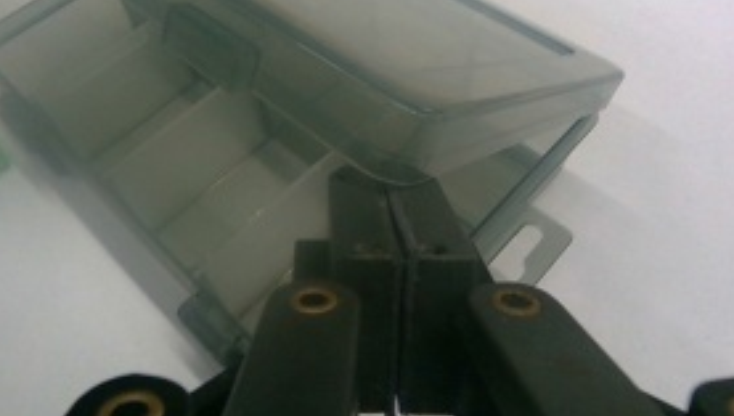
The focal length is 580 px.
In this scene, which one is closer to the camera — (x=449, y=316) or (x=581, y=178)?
(x=449, y=316)

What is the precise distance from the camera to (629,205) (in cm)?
21.5

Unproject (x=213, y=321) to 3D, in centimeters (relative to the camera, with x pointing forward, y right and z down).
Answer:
(15.4, -4.2, 3.1)

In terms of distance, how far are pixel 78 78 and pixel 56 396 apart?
0.363ft

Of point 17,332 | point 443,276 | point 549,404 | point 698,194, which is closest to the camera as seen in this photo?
point 549,404

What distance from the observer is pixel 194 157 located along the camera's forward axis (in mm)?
201

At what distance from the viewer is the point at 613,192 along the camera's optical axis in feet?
0.714

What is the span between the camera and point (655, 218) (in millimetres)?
212

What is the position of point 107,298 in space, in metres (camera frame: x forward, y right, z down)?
(0.199, -0.092, 0.032)

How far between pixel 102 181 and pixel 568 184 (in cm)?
16.4

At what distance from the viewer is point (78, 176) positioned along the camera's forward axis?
8.86 inches

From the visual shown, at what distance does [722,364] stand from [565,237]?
0.059 metres

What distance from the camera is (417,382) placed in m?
0.079

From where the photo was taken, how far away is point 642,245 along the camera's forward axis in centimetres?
20.7

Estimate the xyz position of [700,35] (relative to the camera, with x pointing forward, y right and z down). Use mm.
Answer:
(256, 144, -75)

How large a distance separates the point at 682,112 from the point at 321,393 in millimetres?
226

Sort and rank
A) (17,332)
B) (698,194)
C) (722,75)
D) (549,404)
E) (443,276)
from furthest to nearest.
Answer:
(722,75) > (698,194) > (17,332) > (443,276) > (549,404)

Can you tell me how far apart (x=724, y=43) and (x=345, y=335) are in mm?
257

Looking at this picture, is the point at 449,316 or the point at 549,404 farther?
the point at 449,316

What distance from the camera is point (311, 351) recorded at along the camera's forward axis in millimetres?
63

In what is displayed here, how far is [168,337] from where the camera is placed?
0.629ft

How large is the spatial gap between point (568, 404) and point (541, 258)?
6.01 inches

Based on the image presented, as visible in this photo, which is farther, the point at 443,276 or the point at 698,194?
the point at 698,194
